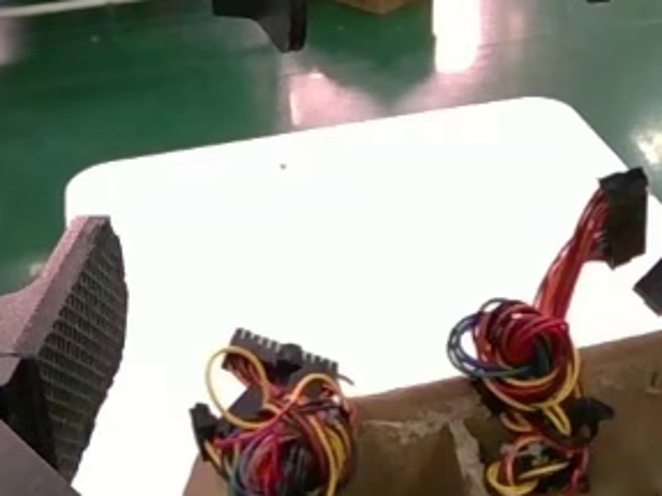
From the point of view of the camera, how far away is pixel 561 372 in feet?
1.239

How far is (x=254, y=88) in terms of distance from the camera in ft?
7.685

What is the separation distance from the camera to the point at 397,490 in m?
0.407

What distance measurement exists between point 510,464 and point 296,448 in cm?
8.5

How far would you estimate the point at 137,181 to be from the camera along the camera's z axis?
105.4 centimetres

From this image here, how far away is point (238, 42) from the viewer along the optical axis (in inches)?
100.48

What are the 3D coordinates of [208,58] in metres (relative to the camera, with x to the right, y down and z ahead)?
(-0.301, -0.471, 2.491)

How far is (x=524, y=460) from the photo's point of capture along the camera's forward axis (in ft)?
1.270

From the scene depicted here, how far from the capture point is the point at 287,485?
35.4 centimetres

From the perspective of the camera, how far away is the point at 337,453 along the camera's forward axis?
1.168 feet

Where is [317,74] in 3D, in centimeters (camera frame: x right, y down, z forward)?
(-3.1, -41.4, 239.0)

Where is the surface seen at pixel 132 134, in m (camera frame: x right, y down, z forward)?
(-0.425, -0.246, 2.180)

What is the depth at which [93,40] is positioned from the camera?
2587mm
